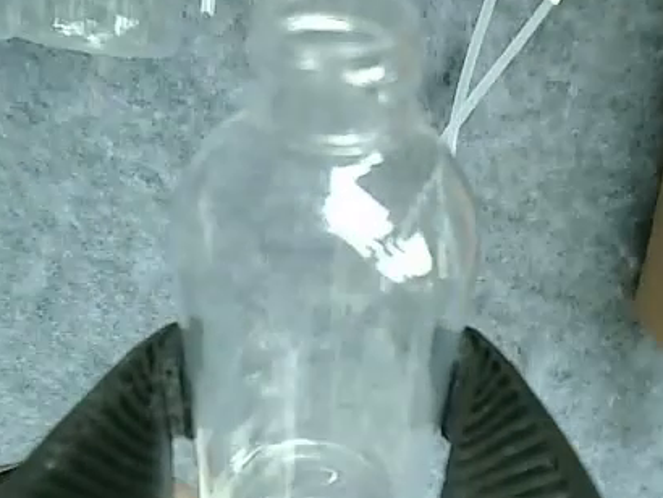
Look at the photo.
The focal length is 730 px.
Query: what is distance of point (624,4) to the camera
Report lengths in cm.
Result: Approximately 20.6 centimeters.
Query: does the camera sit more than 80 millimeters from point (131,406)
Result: yes
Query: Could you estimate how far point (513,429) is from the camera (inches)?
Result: Looks like 4.2 inches.
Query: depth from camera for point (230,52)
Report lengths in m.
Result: I'd say 0.210 meters.
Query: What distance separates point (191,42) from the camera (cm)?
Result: I'd say 20.9 centimeters.
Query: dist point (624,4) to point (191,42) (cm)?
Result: Looks like 12.5 centimeters.
